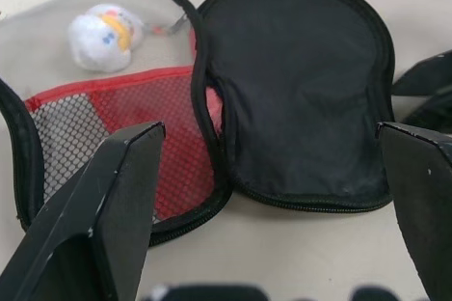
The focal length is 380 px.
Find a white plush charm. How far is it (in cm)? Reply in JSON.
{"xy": [104, 35], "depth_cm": 29.8}
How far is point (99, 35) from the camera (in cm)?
29.7
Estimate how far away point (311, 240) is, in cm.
21.3
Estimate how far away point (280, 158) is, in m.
0.241
